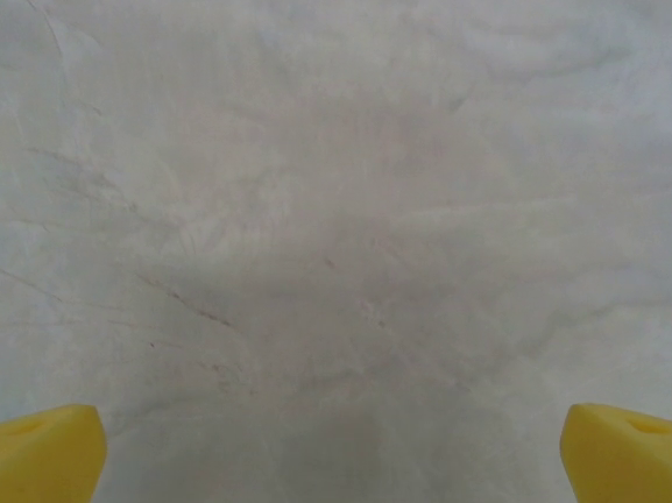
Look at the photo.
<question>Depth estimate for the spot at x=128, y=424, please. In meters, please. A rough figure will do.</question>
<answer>0.14 m.</answer>
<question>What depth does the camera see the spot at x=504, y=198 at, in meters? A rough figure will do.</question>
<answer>Close to 0.18 m.</answer>
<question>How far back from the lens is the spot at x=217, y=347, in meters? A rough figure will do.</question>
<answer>Around 0.15 m.</answer>
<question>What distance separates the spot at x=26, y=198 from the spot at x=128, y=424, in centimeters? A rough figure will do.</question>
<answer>I get 10 cm.</answer>
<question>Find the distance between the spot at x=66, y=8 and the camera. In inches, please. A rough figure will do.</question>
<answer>8 in.</answer>
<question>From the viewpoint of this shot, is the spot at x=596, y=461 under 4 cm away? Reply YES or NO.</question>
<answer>NO</answer>
